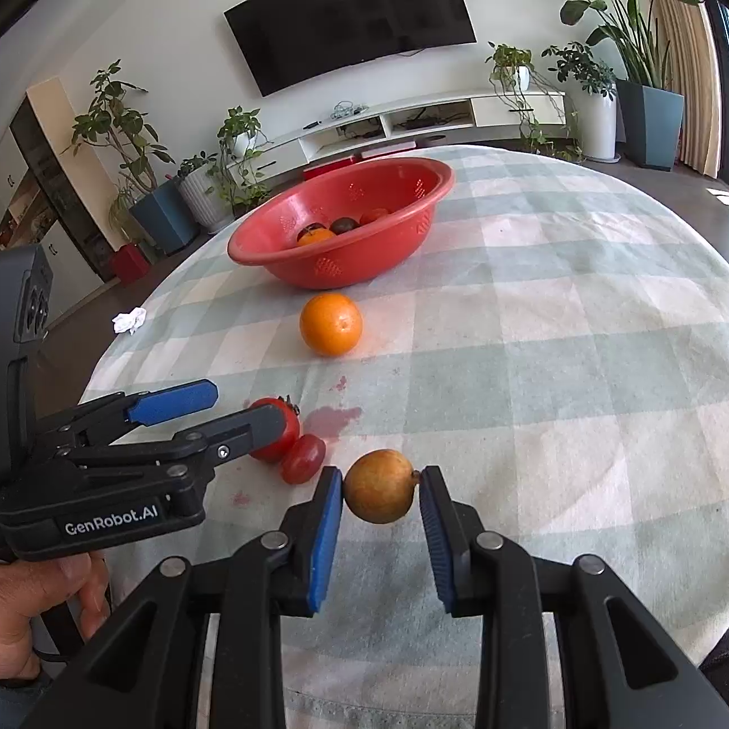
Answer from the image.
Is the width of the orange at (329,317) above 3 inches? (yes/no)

No.

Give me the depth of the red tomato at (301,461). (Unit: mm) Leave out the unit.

159

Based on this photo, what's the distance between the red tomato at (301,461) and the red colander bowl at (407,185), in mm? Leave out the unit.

272

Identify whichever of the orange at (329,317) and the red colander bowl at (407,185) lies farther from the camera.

red colander bowl

